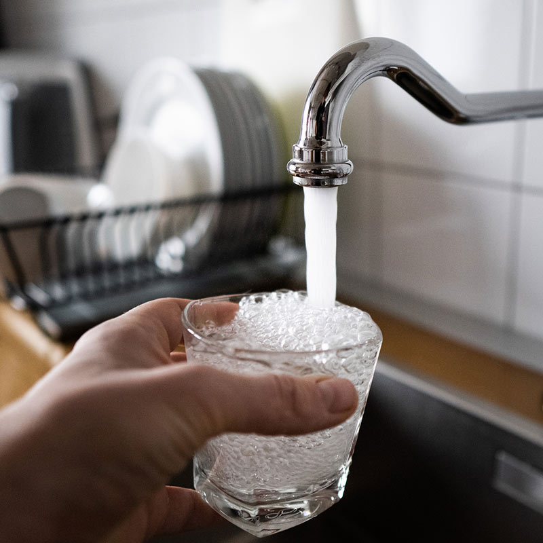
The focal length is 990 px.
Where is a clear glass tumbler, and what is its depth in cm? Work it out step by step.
Location: (276, 461)
Opposite edges: (268, 294), (280, 529)
Apparent size = √((280 - 268)² + (529 - 294)²) = 235 px
Actual size ≈ 10.6 cm
Distance = focal length · actual size / apparent size = 990 · 10.6 / 235 = 44.7 cm
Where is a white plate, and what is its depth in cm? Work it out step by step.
Location: (164, 149)
Opposite edges: (160, 265), (172, 60)
Apparent size = √((172 - 160)² + (265 - 60)²) = 205 px
Actual size ≈ 22.2 cm
Distance = focal length · actual size / apparent size = 990 · 22.2 / 205 = 107.2 cm
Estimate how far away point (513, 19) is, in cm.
78.8
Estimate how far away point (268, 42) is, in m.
1.060
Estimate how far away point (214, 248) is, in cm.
106.0
